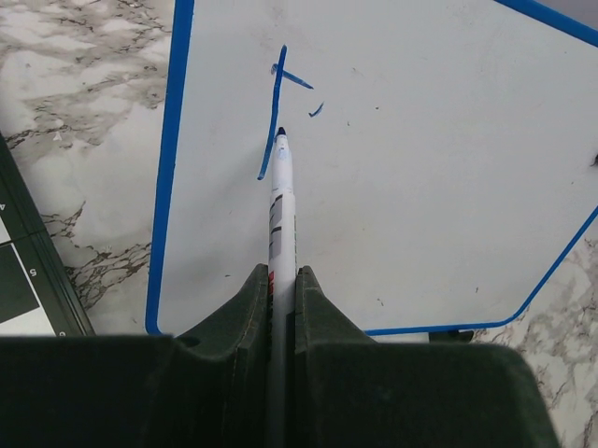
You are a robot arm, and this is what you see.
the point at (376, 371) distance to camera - 3 centimeters
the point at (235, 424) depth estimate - 7 centimeters
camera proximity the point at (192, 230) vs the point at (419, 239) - The point at (192, 230)
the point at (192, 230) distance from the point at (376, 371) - 15 centimeters
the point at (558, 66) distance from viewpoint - 18 centimeters
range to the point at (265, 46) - 13 centimeters
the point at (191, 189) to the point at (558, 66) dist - 19 centimeters
